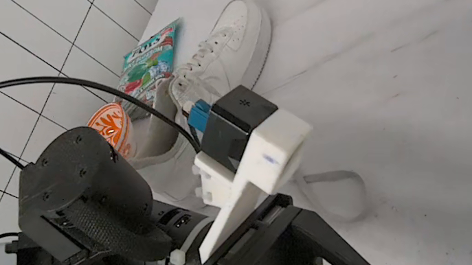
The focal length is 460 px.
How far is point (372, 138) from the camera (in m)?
0.47
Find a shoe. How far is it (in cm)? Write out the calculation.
Position in the image: (226, 62)
Endpoints: (201, 43), (253, 85)
Size in pixels = √((253 - 201)² + (85 - 43)²) = 67 px
Actual size ≈ 8.6 cm
Depth = focal length · actual size / size in pixels = 460 · 8.6 / 67 = 59.0 cm
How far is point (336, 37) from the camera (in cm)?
55.0
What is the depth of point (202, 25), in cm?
76.2
